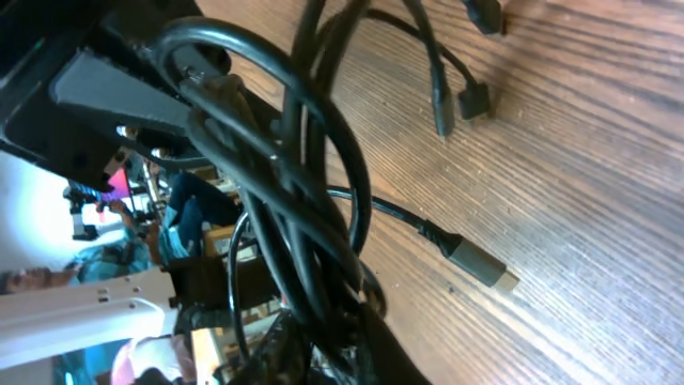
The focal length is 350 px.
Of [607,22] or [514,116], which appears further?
[514,116]

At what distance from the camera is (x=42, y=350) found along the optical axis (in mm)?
312

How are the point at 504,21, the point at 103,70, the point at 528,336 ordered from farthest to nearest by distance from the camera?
the point at 528,336 > the point at 504,21 > the point at 103,70

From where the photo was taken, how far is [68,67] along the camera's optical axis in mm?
117

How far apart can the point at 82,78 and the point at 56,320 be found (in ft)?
0.998

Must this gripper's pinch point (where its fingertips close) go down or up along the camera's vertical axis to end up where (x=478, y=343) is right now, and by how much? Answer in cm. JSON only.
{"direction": "down", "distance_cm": 7.2}

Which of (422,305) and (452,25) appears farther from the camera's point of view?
(422,305)

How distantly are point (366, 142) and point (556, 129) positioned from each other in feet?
0.529

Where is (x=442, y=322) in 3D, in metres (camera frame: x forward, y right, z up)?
(0.268, 0.081, -0.102)

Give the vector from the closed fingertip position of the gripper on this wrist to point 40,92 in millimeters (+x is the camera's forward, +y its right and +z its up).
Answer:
(24, -103, 69)

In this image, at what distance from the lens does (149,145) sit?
0.156 meters

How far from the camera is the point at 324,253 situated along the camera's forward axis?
0.242 feet

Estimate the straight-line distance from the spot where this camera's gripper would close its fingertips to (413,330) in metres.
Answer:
0.234

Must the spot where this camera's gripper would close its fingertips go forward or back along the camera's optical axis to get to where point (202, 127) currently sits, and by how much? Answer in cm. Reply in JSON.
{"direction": "back", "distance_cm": 2.4}

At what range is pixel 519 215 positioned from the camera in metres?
0.199

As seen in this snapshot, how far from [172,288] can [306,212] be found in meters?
0.369

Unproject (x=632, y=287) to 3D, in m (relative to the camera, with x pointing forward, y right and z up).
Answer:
(0.159, 0.136, -0.044)

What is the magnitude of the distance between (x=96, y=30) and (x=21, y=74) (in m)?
0.029

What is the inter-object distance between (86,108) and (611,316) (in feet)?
0.806

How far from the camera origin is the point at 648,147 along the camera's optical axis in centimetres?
14.5

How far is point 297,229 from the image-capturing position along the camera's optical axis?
0.070 m

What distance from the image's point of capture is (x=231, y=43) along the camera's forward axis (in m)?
0.067

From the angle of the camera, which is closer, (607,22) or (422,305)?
(607,22)

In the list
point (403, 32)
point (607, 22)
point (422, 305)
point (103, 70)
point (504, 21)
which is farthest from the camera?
point (422, 305)

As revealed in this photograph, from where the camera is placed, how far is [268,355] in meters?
0.064

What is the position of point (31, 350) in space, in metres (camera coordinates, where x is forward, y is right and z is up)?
(0.307, -0.274, -0.142)
